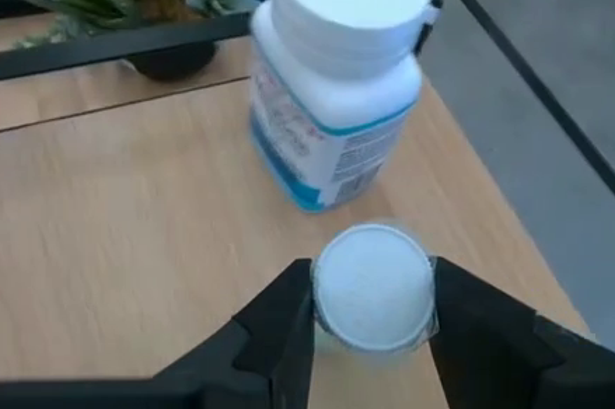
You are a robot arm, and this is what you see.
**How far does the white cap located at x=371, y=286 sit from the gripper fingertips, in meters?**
I estimate 0.016 meters.

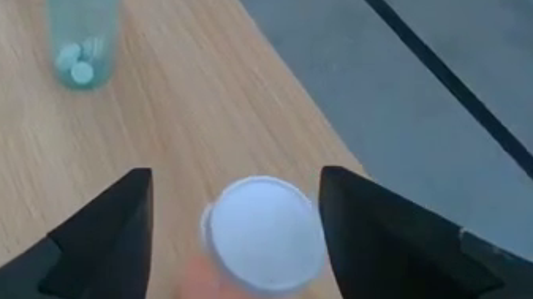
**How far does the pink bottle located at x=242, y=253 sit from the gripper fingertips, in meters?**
I estimate 0.014 meters.

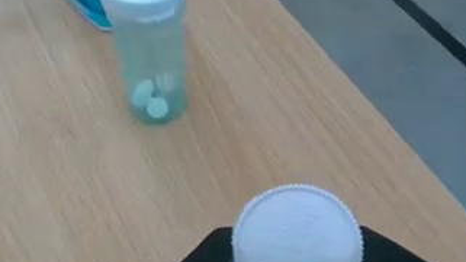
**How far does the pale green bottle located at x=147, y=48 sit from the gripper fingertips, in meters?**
I estimate 0.084 meters.

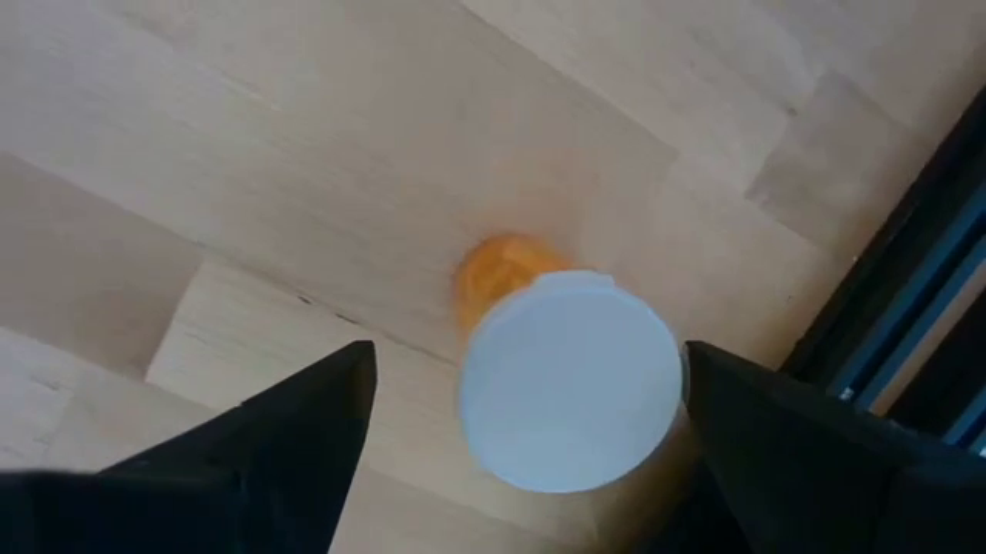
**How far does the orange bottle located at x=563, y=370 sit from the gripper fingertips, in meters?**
I estimate 0.014 meters.

